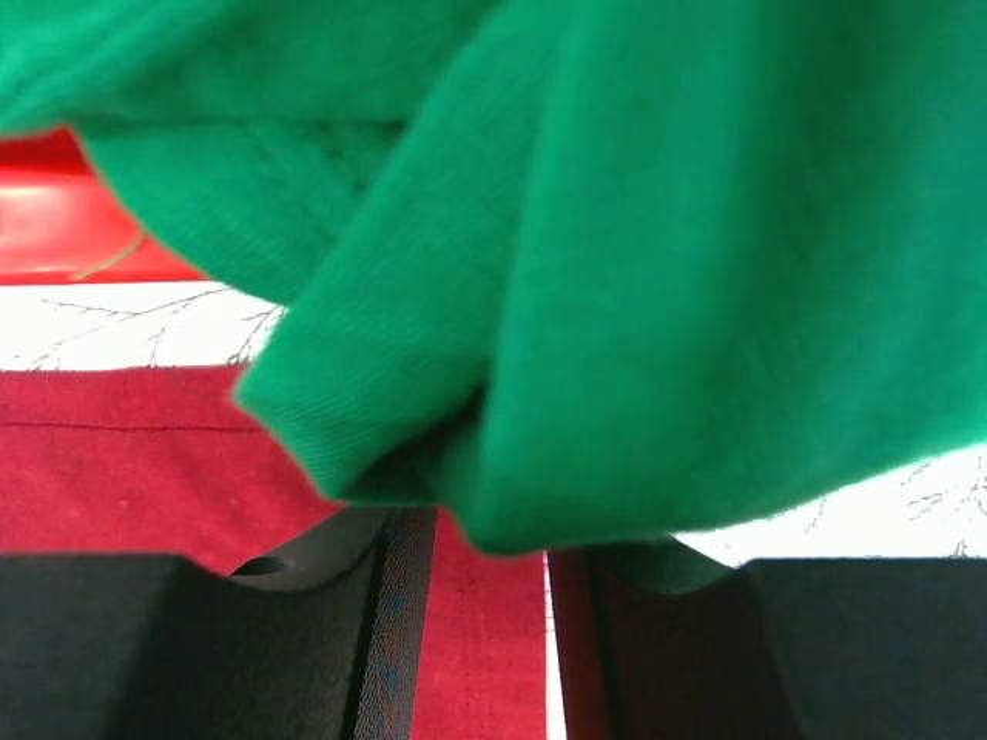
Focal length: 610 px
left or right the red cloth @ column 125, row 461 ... left
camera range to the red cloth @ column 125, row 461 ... 16.2 centimetres
